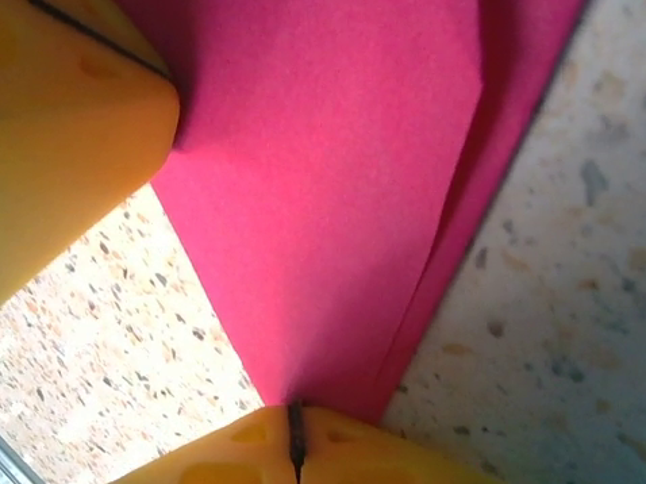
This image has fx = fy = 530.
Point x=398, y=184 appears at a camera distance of 6.2 centimetres.
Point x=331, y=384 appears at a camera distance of 8.3 centimetres.
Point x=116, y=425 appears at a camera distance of 13.9 centimetres.
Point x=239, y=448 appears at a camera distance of 7.4 centimetres.
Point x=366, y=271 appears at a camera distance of 7.0 centimetres.
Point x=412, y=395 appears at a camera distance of 7.7 centimetres.
